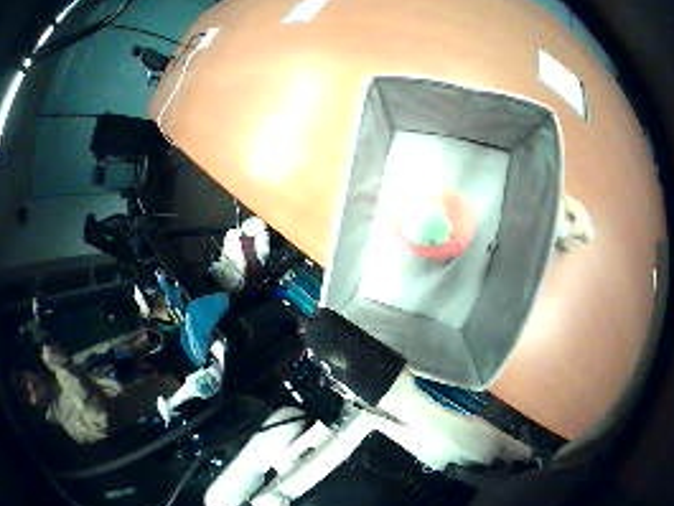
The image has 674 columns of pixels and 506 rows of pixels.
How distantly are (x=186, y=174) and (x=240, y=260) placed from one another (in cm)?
222.6

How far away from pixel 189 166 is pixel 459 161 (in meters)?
3.147

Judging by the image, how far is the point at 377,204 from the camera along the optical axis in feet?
1.123

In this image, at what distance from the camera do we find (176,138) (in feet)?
2.136

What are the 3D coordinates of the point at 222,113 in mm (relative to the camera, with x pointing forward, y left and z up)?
(496, 390, 496)

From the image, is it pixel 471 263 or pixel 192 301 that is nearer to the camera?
pixel 471 263

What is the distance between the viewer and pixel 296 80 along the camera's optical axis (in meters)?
0.378

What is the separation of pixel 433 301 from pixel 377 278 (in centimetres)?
11.2

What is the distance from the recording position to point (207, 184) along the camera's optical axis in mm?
1932

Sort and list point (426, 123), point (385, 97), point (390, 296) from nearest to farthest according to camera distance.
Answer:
point (385, 97), point (426, 123), point (390, 296)

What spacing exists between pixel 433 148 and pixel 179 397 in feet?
3.120

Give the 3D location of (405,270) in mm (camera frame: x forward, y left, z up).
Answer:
(339, -125, -32)

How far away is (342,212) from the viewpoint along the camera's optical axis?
0.688ft

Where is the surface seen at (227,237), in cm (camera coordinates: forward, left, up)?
(113.4, 71.8, 10.1)

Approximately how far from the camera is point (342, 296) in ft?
0.963

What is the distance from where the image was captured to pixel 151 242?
0.599 metres

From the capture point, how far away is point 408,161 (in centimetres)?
31.1

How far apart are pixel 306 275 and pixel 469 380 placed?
0.412 m

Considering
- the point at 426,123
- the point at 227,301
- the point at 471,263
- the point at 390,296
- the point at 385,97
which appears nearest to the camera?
the point at 385,97

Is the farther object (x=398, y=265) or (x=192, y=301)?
(x=192, y=301)

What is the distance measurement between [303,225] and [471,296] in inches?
14.29

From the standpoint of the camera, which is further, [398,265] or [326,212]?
[326,212]

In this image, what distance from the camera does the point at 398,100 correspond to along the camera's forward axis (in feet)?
0.696
